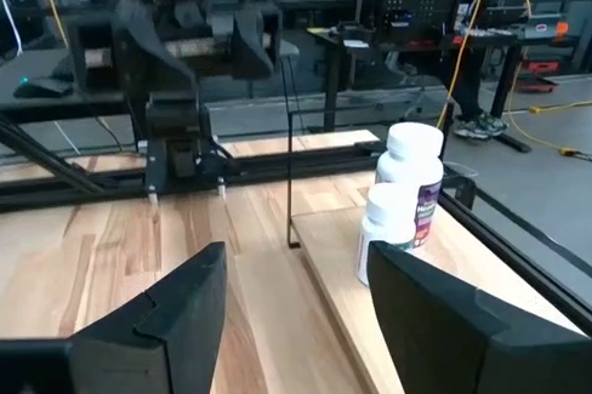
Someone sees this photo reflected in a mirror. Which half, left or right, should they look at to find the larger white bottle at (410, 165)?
Left.
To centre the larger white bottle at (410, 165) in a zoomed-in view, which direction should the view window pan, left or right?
Right.
